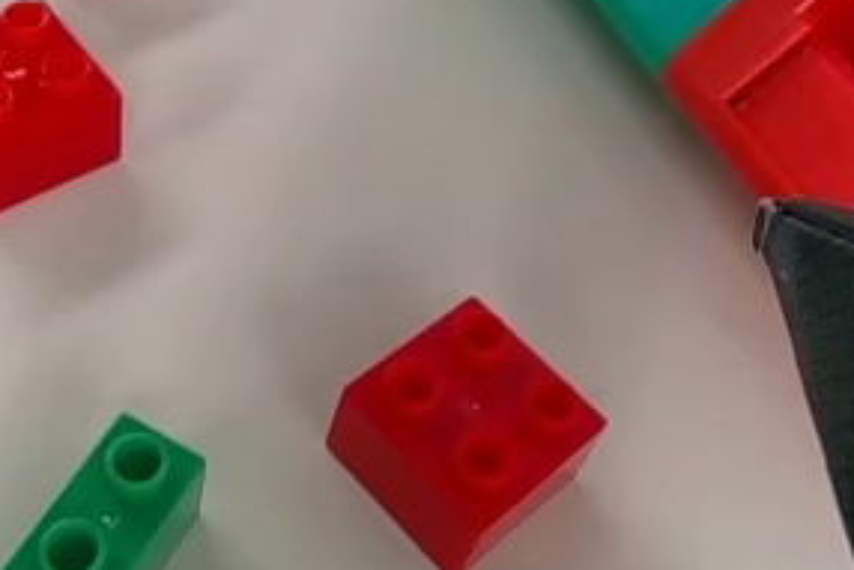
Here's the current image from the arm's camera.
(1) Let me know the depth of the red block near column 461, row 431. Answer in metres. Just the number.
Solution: 0.181
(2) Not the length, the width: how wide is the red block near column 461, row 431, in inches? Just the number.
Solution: 1.4
